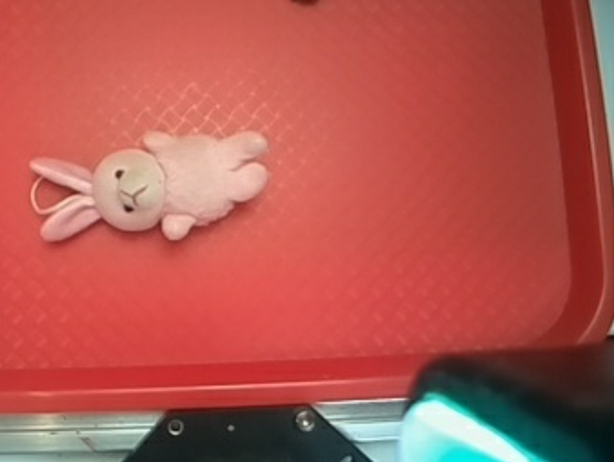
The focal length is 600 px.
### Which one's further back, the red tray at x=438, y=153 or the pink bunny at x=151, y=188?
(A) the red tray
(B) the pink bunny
A

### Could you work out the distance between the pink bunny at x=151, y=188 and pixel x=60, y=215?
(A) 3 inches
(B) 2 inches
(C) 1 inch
B

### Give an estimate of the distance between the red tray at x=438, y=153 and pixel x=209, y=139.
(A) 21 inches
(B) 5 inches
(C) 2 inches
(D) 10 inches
B

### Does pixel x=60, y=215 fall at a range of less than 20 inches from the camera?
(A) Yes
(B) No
A

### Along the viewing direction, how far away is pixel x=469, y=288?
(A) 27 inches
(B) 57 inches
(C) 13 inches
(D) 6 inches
C

